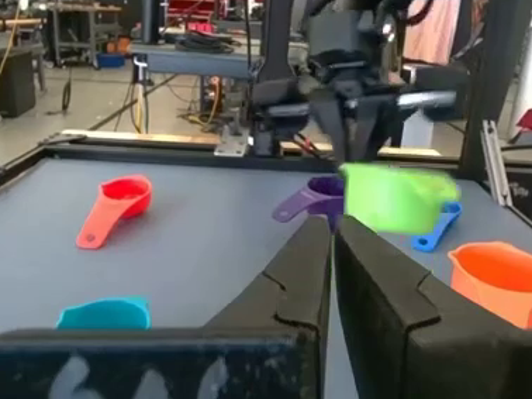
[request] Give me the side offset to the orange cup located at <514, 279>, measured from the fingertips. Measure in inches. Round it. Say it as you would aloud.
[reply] Seven inches right
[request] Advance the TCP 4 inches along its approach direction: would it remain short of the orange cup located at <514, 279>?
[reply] Yes
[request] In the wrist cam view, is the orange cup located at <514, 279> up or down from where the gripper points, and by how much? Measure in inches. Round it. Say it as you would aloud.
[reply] Seven inches down
